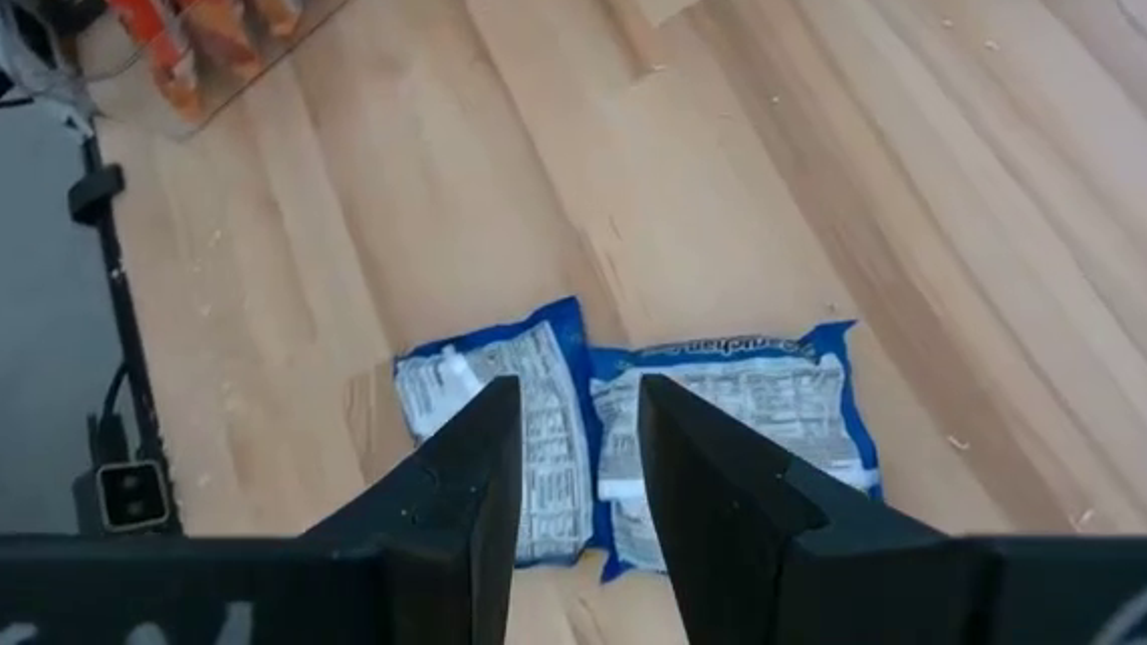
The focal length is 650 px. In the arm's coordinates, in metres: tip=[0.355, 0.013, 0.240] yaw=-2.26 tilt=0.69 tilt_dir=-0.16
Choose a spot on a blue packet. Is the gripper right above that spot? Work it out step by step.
Blue packet: pixel (533, 350)
Going straight down, the gripper lands at: (731, 425)
Error right in the picture ~ -0.096 m
Error up in the picture ~ 0.038 m
Picture right, in the arm's axes = (cos(yaw), sin(yaw)) = (cos(-2.26), sin(-2.26)) = (-0.636, -0.772)
Picture up, in the arm's axes = (-sin(yaw), cos(yaw)) = (0.772, -0.636)
Move = error right * picture right + error up * picture up = -0.096 * (-0.636, -0.772) + 0.038 * (0.772, -0.636) = (0.090, 0.050) m
New position = tip + move = (0.355, 0.013) + (0.090, 0.050) = (0.445, 0.063) m
Length of the move = sqrt(0.090**2 + 0.050**2) = 0.103 m
Lined up (within 0.02 m)? 0.103 >= 0.02, so no
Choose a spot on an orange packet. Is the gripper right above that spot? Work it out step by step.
Orange packet: pixel (211, 3)
Going straight down, the gripper lands at: (731, 425)
Error right in the picture ~ -0.307 m
Error up in the picture ~ 0.275 m
Picture right, in the arm's axes = (cos(yaw), sin(yaw)) = (cos(-2.26), sin(-2.26)) = (-0.636, -0.772)
Picture up, in the arm's axes = (-sin(yaw), cos(yaw)) = (0.772, -0.636)
Move = error right * picture right + error up * picture up = -0.307 * (-0.636, -0.772) + 0.275 * (0.772, -0.636) = (0.408, 0.062) m
New position = tip + move = (0.355, 0.013) + (0.408, 0.062) = (0.763, 0.075) m
Length of the move = sqrt(0.408**2 + 0.062**2) = 0.413 m
Lined up (within 0.02 m)? 0.413 >= 0.02, so no
